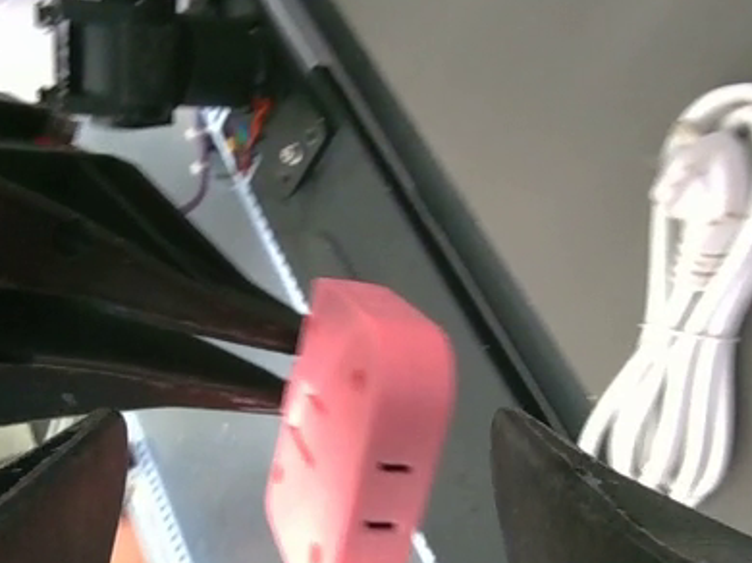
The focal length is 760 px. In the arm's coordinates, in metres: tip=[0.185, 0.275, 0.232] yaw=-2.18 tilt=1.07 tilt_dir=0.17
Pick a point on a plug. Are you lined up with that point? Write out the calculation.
Plug: at (355, 438)
Spot straight below the gripper: (340, 415)
Offset right in the image ≈ 0.009 m
Offset up in the image ≈ -0.002 m
Image right, in the arm's axes = (cos(yaw), sin(yaw)) = (cos(-2.18), sin(-2.18)) = (-0.572, -0.820)
Image up, in the arm's axes = (-sin(yaw), cos(yaw)) = (0.820, -0.572)
Move = offset right * image right + offset up * image up = 0.009 * (-0.572, -0.820) + (-0.002) * (0.820, -0.572) = (-0.007, -0.006) m
Goal = tip + move = (0.185, 0.275) + (-0.007, -0.006) = (0.178, 0.269) m
Length of the move = sqrt((-0.007)^2 + (-0.006)^2) = 0.009 m
Lined up (within 0.02 m)? 0.009 < 0.02, so yes
